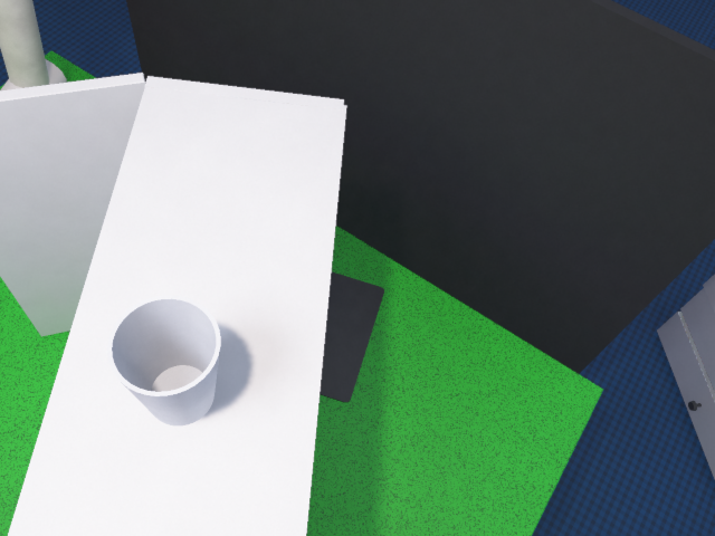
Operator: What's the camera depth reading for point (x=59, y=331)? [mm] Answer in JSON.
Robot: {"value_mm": 1081}
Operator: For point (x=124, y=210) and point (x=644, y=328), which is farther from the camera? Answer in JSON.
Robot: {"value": "point (x=644, y=328)"}
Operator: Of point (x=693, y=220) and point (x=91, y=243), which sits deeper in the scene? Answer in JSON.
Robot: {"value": "point (x=693, y=220)"}
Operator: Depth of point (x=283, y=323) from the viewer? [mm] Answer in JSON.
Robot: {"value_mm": 586}
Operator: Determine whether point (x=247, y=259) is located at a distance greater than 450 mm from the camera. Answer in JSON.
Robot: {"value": true}
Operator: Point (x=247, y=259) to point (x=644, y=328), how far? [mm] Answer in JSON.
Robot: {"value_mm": 1746}
